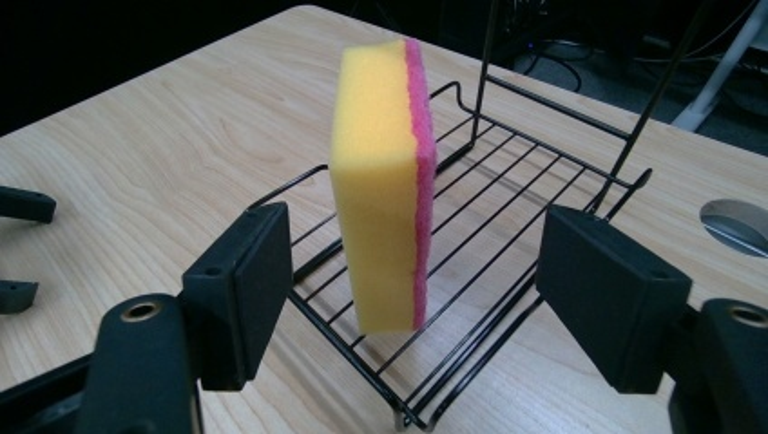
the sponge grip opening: 2.8cm
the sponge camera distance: 10.5cm
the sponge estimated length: 11.8cm
